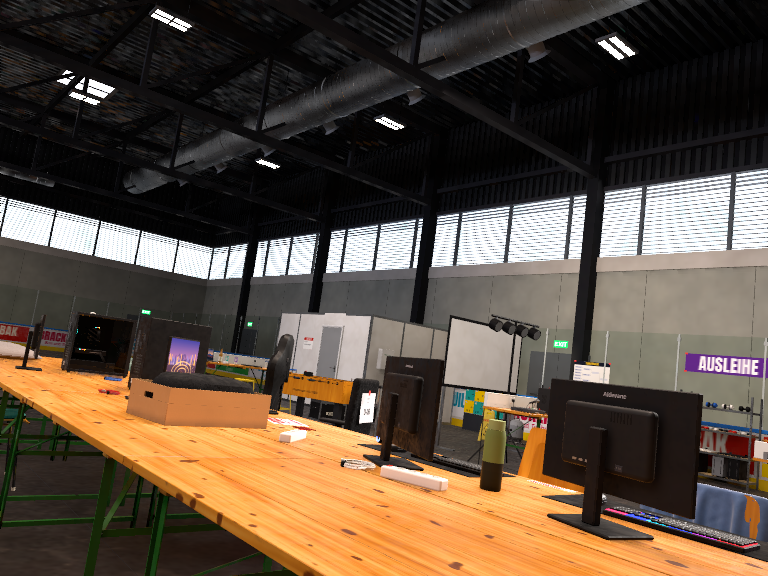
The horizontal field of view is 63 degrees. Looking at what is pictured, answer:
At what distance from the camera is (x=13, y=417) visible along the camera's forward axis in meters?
4.237

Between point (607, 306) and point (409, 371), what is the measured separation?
14937 mm

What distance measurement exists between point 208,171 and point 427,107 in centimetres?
1534.0

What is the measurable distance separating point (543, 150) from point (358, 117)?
6849mm

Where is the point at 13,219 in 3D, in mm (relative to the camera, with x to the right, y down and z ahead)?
(-17631, -3260, 29672)

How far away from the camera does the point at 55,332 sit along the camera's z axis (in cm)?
2807.9

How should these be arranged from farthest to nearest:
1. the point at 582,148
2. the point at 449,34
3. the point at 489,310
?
1. the point at 489,310
2. the point at 582,148
3. the point at 449,34

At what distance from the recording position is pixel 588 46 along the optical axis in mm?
16064

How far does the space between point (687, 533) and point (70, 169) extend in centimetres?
3450.7

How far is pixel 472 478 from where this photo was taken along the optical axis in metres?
2.479

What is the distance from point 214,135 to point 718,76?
15.457 metres

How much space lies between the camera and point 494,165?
20.577 metres

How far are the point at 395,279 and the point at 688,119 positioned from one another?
1107.6 cm

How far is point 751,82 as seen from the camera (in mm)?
14762

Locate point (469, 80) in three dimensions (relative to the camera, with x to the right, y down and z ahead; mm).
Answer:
(2589, -6284, 18885)

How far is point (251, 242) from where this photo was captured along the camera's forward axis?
3183.3 cm

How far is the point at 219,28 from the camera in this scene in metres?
16.929

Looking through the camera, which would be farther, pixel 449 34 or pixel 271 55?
pixel 271 55

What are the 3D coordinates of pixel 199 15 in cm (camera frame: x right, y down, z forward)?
(-488.8, -721.9, 1651.8)

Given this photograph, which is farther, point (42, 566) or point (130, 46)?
point (130, 46)

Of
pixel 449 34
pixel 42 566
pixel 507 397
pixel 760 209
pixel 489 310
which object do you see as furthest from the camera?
pixel 489 310

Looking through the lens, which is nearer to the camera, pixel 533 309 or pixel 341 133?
pixel 533 309

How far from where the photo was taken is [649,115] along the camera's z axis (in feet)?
54.550
